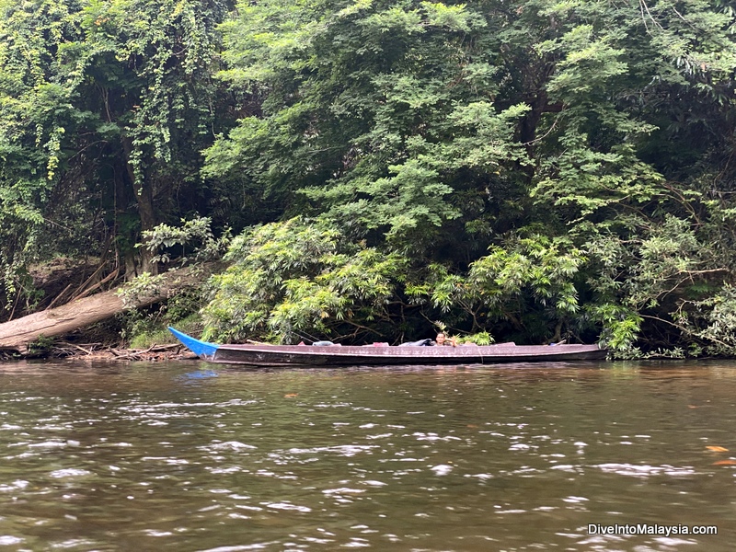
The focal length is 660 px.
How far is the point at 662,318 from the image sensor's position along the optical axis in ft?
52.2

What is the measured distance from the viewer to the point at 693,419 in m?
6.59

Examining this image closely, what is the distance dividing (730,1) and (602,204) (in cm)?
586

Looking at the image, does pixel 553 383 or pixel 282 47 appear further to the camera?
pixel 282 47

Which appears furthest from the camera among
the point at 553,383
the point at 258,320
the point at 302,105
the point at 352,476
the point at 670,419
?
the point at 302,105

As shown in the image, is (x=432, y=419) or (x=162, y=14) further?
(x=162, y=14)

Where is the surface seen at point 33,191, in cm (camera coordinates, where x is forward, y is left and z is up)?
(1819, 923, 232)

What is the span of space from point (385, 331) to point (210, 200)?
8698mm

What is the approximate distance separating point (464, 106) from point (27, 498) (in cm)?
1341

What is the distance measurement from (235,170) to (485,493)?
52.2ft

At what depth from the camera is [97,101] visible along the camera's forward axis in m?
19.7

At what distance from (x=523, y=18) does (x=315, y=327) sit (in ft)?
31.1

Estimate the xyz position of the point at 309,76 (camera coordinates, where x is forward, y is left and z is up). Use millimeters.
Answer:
(18188, 1613, 5498)

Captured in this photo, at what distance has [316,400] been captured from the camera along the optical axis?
330 inches

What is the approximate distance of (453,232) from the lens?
16.2 m

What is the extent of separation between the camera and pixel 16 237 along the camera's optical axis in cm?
1933

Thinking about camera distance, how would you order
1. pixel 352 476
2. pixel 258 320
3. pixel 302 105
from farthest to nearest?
pixel 302 105 > pixel 258 320 > pixel 352 476

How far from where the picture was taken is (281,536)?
11.4 ft

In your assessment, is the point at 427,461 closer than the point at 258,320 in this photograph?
Yes

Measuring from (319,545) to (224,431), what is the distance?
10.4ft

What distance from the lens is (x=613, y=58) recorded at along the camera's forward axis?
1463 cm

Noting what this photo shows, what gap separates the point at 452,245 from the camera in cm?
1645

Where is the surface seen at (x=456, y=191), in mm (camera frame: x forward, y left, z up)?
(15758, -2123, 2013)
